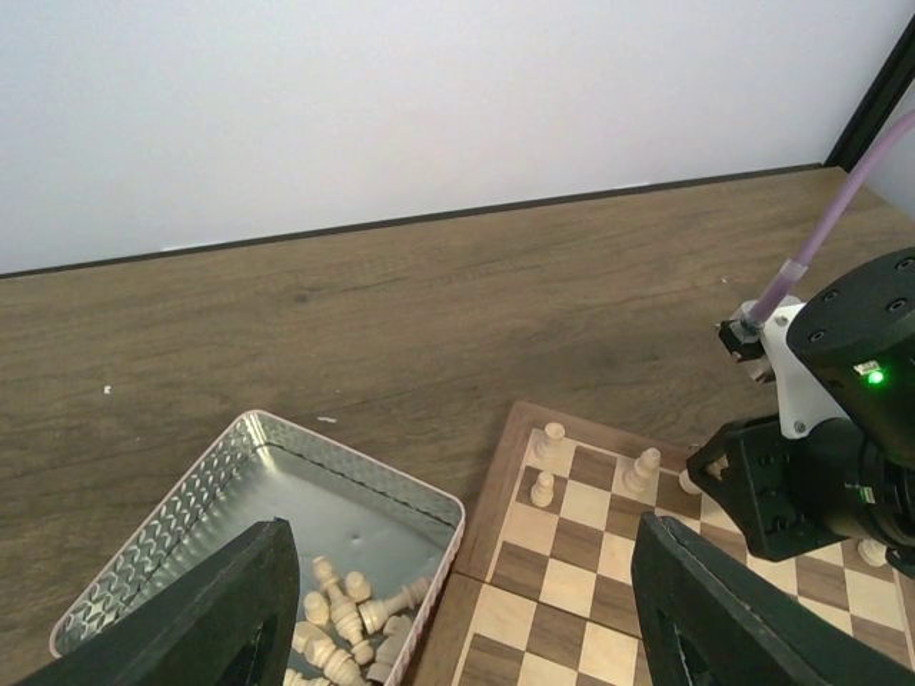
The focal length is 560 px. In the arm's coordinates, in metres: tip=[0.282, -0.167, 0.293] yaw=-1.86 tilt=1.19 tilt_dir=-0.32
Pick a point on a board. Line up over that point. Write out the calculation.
Board: pixel (551, 565)
Going straight down, the gripper lands: below the picture
Error right in the picture ≈ 0.070 m
Error up in the picture ≈ 0.102 m
Picture right, in the arm's axes = (cos(yaw), sin(yaw)) = (cos(-1.86), sin(-1.86)) = (-0.285, -0.958)
Picture up, in the arm's axes = (-sin(yaw), cos(yaw)) = (0.958, -0.285)
Move = error right × picture right + error up × picture up = 0.070 × (-0.285, -0.958) + 0.102 × (0.958, -0.285) = (0.078, -0.096) m
New position = tip + move = (0.282, -0.167) + (0.078, -0.096) = (0.360, -0.263) m
Distance to move = √(0.078² + (-0.096)²) = 0.124 m
Lined up before moving (within 0.02 m)? 0.124 ≥ 0.02, so no
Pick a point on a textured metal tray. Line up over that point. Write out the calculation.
Textured metal tray: pixel (353, 510)
Going straight down, the gripper lands: below the picture
Error right in the picture ≈ -0.060 m
Error up in the picture ≈ 0.147 m
Picture right, in the arm's axes = (cos(yaw), sin(yaw)) = (cos(-1.86), sin(-1.86)) = (-0.285, -0.958)
Picture up, in the arm's axes = (-sin(yaw), cos(yaw)) = (0.958, -0.285)
Move = error right × picture right + error up × picture up = -0.060 × (-0.285, -0.958) + 0.147 × (0.958, -0.285) = (0.158, 0.016) m
New position = tip + move = (0.282, -0.167) + (0.158, 0.016) = (0.440, -0.151) m
Distance to move = √(0.158² + 0.016²) = 0.159 m
Lined up before moving (within 0.02 m)? 0.159 ≥ 0.02, so no
